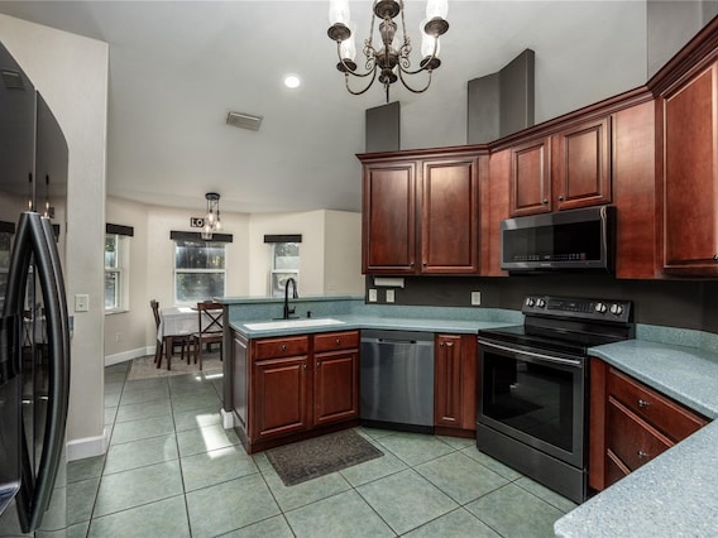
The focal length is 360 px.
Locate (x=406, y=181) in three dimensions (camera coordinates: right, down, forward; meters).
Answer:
(0.42, -0.78, 3.19)

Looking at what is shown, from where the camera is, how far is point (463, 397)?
8.94 ft

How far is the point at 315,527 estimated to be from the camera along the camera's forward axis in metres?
1.85

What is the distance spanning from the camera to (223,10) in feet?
7.48

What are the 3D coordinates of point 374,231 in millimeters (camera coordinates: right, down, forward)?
(143, -339, 3284)

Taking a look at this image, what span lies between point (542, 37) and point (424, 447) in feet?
10.0

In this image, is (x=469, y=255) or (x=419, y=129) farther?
(x=419, y=129)

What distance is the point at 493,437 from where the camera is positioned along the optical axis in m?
2.50

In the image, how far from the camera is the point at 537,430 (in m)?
2.25

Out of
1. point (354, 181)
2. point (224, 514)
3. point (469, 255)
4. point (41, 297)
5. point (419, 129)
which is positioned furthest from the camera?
point (354, 181)

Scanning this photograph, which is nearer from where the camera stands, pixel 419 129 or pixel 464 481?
pixel 464 481

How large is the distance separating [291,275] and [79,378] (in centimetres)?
422

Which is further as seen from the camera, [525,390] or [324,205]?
[324,205]

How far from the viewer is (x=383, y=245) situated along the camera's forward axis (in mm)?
3255

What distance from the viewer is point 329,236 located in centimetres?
630

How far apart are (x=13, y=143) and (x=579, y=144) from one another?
275cm

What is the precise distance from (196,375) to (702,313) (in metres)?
4.85

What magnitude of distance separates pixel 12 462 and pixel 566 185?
2854mm

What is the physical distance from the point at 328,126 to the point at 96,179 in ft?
7.81

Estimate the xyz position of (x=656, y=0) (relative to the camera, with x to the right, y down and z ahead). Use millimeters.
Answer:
(1678, -1515, 2036)

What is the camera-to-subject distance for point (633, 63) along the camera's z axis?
259cm

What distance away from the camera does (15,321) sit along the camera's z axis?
2.34ft

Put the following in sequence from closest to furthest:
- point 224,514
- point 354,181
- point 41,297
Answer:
point 41,297
point 224,514
point 354,181
